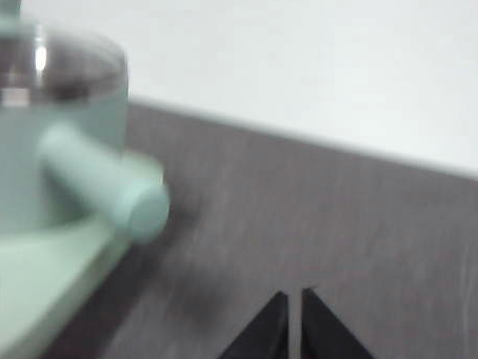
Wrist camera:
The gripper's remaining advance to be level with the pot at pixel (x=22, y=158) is 14.8 cm.
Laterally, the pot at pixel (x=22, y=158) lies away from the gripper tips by 14.9 cm left.
